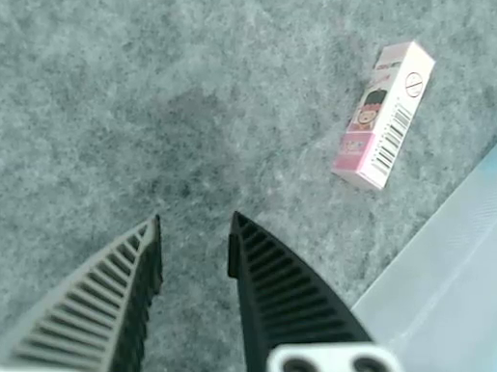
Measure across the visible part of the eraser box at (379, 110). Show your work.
Physical span ≈ 2.6 cm
Opposite edges: (359, 102), (410, 124)
Span in pixels = √((410 - 359)² + (124 - 102)²) = 56 px
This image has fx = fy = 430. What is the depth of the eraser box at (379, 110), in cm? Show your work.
Distance = focal length × physical span / span in pixels = 430 × 2.6 / 56 = 20.0 cm
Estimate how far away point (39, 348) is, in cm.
8.5
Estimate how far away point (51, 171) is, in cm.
14.8
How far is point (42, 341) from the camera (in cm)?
8.4
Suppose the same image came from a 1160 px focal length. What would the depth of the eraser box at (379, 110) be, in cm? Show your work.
Distance = focal length × physical span / span in pixels = 1160 × 2.6 / 56 = 53.9 cm
